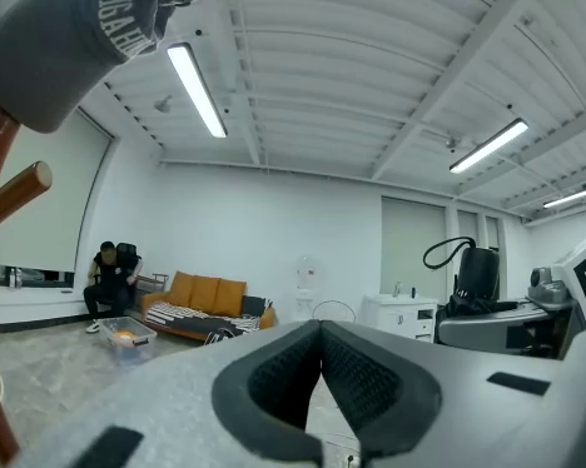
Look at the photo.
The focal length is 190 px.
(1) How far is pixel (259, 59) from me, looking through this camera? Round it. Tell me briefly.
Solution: Pixel (259, 59) lies at roughly 1.4 metres from the camera.
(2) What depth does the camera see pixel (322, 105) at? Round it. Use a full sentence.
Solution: As far as I can tell, pixel (322, 105) is 1.9 metres from the camera.
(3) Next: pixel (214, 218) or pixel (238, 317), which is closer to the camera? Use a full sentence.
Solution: Looking at pixel (214, 218) and pixel (238, 317), what sits nearer the lens is pixel (238, 317).
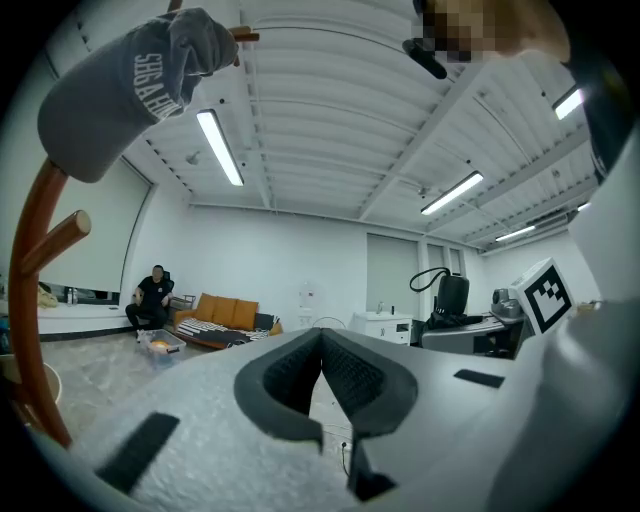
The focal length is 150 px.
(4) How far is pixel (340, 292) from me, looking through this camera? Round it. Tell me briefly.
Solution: Pixel (340, 292) lies at roughly 2.9 metres from the camera.
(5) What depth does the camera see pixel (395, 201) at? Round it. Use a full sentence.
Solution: As far as I can tell, pixel (395, 201) is 2.7 metres from the camera.
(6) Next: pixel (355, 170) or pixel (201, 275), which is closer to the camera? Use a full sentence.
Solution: Looking at pixel (355, 170) and pixel (201, 275), what sits nearer the lens is pixel (355, 170).
